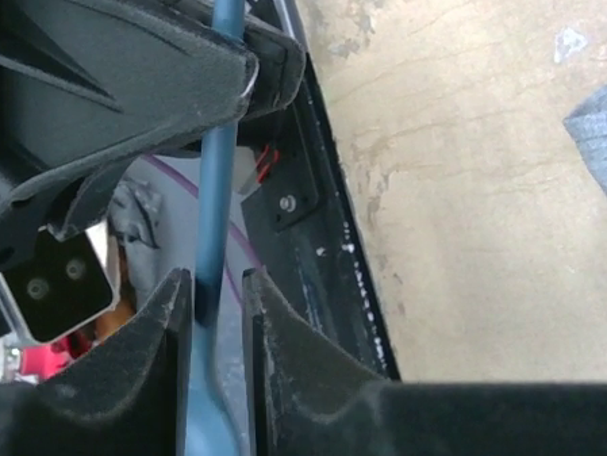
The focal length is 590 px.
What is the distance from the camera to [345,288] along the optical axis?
449 mm

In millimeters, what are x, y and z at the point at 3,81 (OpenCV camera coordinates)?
(-78, -38, 142)

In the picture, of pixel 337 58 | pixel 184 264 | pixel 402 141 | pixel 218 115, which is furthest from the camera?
pixel 184 264

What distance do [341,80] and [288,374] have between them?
1.289 ft

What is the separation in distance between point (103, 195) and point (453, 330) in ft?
0.831

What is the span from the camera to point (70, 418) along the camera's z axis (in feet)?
0.133

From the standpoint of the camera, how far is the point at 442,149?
0.374 m

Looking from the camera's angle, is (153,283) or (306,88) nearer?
(306,88)

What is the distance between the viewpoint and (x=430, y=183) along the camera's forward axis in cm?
38.3

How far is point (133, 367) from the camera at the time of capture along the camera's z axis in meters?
0.081

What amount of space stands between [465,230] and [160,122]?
277mm

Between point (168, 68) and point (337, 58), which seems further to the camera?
point (337, 58)

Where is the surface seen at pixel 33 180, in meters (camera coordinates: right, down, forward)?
(-0.068, -0.012, 0.139)

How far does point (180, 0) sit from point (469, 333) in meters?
0.297

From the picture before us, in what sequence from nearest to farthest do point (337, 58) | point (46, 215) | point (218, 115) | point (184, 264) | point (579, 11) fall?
point (218, 115) < point (46, 215) < point (579, 11) < point (337, 58) < point (184, 264)

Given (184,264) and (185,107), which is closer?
(185,107)

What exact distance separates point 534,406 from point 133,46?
0.333 feet

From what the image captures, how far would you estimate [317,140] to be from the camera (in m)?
0.469

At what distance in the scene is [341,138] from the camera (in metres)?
0.452

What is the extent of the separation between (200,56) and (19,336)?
15.9 cm

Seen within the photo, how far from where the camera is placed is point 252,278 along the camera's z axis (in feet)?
0.434

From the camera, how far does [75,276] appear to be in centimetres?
23.3

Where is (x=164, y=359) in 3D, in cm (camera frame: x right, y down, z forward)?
(-2.1, 2.0, 8.8)
